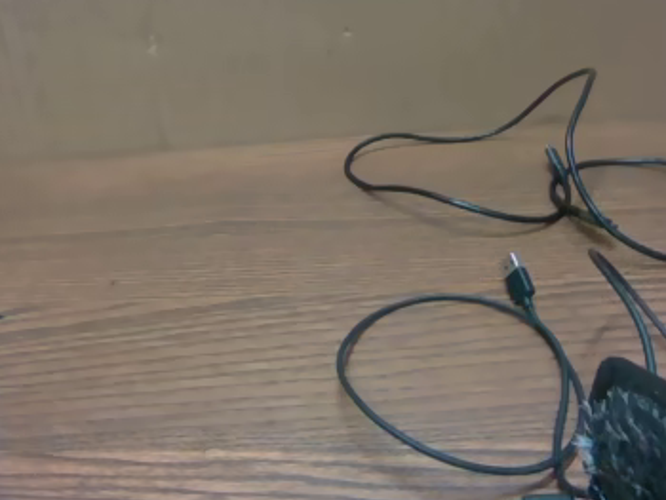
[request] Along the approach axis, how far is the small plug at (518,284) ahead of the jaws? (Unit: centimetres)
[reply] 24.1 centimetres
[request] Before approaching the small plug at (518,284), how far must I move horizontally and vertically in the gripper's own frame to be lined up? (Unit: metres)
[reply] right by 0.137 metres; down by 0.154 metres
